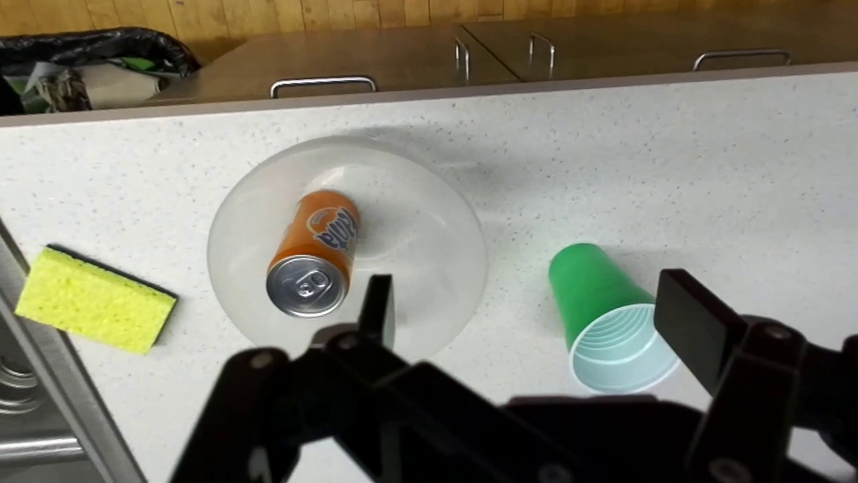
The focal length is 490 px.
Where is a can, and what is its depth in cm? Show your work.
Pixel: (322, 248)
Edge pixels: (278, 248), (353, 260)
Size in pixels = sqrt((353 - 278)^2 + (260 - 248)^2) = 76 px
True size ≈ 5.2 cm
Distance = focal length * true size / size in pixels = 490 * 5.2 / 76 = 33.5 cm
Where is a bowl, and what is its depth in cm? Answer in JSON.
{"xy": [429, 268], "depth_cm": 45.7}
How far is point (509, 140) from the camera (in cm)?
40.6
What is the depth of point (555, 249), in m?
0.463
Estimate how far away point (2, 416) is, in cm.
67.9
